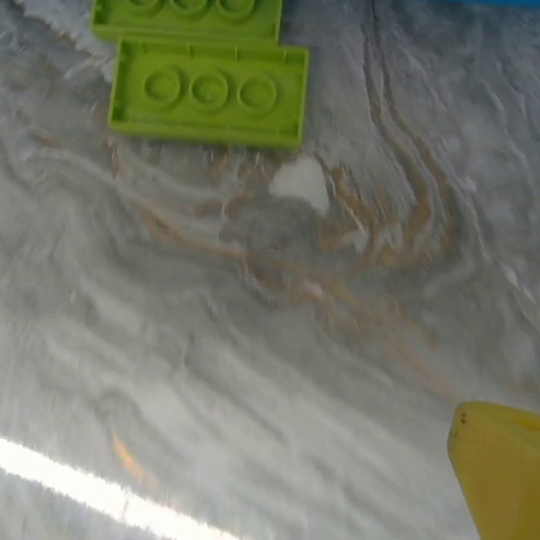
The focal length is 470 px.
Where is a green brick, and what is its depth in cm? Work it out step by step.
Location: (142, 1)
Edge pixels: (94, 3), (282, 6)
Size in the image = √((282 − 94)² + (6 − 3)²) = 188 px
Real size ≈ 6.4 cm
Distance from the camera = focal length × real size / size in the image = 470 × 6.4 / 188 = 16.0 cm
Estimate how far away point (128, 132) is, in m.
0.163
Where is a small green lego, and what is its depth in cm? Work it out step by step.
Location: (193, 92)
Edge pixels: (113, 85), (304, 99)
Size in the image = √((304 − 113)² + (99 − 85)²) = 192 px
Real size ≈ 6.4 cm
Distance from the camera = focal length × real size / size in the image = 470 × 6.4 / 192 = 15.7 cm
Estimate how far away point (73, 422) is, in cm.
16.2
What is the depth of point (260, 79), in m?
0.155
